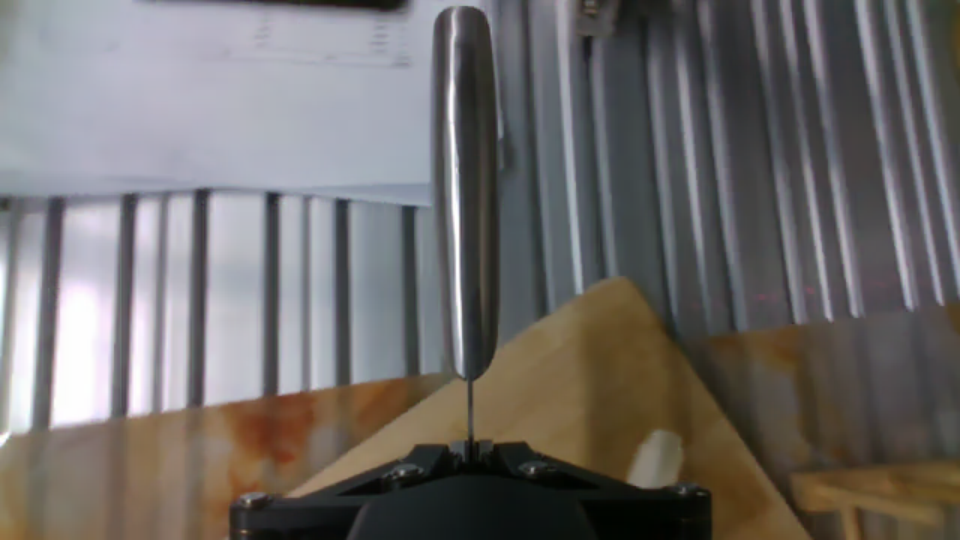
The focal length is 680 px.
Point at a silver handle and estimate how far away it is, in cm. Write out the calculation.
Position in the image: (465, 95)
Edges: (434, 194), (496, 193)
Size in the image = sqrt((496 - 434)^2 + (194 - 193)^2) = 62 px
True size ≈ 1.4 cm
Depth = focal length * true size / size in the image = 680 * 1.4 / 62 = 15.4 cm
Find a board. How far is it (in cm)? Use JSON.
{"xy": [591, 383], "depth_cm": 38.3}
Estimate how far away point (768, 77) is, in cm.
45.9
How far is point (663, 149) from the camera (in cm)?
43.9
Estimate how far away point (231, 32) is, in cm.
40.9
